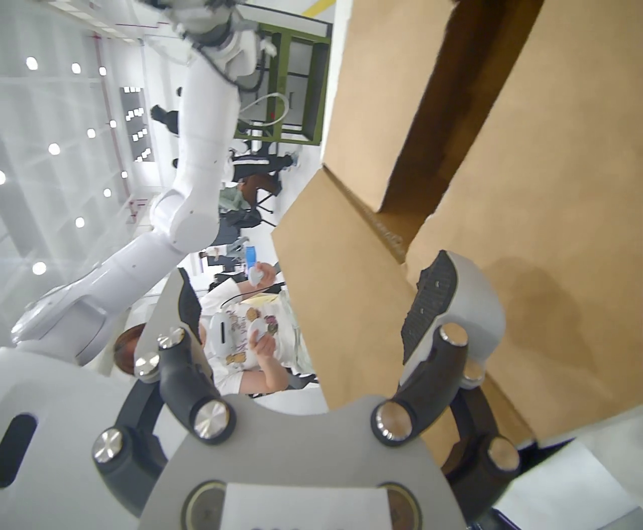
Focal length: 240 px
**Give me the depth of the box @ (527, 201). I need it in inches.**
4.0 in.

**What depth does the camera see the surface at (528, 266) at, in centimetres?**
10.5 cm.

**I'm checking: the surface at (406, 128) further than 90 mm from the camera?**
Yes.

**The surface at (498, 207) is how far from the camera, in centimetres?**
11.4 cm.

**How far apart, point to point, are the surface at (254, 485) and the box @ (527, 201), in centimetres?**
14.2 cm.

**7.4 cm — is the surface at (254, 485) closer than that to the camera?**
Yes.

